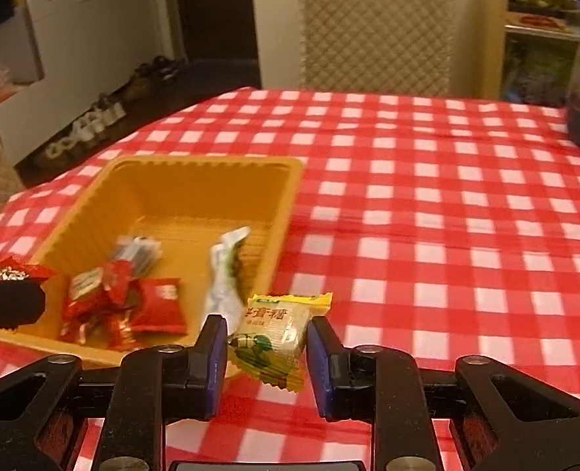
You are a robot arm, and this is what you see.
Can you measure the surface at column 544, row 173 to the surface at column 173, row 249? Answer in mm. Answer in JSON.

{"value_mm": 467}

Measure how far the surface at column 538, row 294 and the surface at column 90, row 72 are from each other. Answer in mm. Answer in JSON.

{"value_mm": 2754}

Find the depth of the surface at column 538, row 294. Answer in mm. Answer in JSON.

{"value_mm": 411}

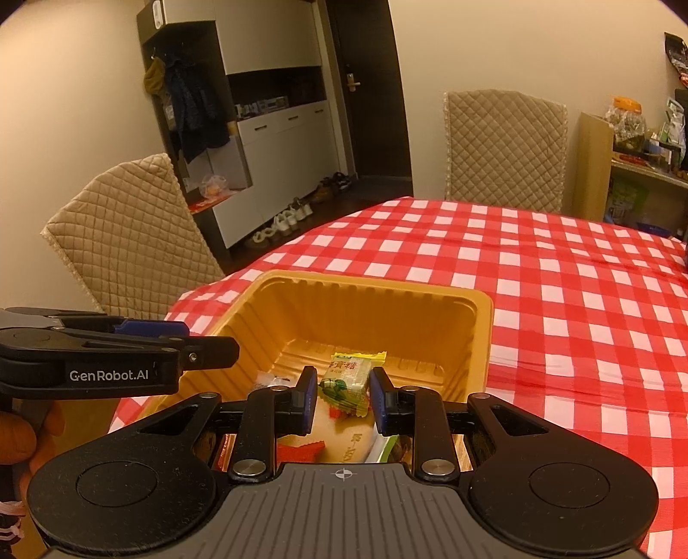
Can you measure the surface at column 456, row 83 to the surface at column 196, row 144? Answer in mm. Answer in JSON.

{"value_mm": 1680}

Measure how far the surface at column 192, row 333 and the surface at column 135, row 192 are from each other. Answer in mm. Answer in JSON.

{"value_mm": 614}

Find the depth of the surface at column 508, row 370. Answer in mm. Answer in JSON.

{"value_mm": 251}

